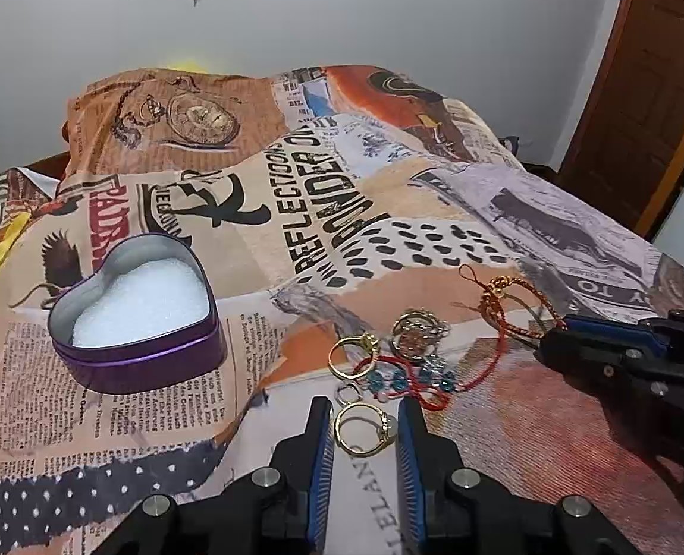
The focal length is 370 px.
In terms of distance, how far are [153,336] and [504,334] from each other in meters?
0.17

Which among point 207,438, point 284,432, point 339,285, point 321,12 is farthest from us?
point 321,12

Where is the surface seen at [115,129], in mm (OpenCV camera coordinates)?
(-333, -225, 432)

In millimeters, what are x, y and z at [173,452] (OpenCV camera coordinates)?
(-78, 77, 139)

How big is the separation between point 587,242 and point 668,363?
23.5 cm

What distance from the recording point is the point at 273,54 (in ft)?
3.95

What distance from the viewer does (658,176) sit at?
1237mm

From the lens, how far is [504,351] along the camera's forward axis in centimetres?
15.6

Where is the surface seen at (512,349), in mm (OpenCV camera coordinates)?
(80, 33, 157)

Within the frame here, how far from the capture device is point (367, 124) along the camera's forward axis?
45.7 cm

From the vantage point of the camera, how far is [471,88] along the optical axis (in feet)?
5.01

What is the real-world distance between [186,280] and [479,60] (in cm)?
175.8

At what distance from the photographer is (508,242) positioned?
25.1cm

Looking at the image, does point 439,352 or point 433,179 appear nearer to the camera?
point 439,352

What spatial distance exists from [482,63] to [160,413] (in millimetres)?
1843

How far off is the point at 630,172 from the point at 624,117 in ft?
1.01

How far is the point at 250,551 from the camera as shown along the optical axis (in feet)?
0.17

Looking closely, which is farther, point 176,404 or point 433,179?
point 433,179

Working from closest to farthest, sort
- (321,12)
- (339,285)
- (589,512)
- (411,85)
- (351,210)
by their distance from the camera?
1. (589,512)
2. (339,285)
3. (351,210)
4. (411,85)
5. (321,12)

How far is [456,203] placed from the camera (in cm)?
25.7

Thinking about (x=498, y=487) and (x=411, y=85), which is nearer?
(x=498, y=487)

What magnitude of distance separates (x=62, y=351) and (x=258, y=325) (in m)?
0.11

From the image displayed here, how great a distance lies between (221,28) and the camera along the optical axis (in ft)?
3.49
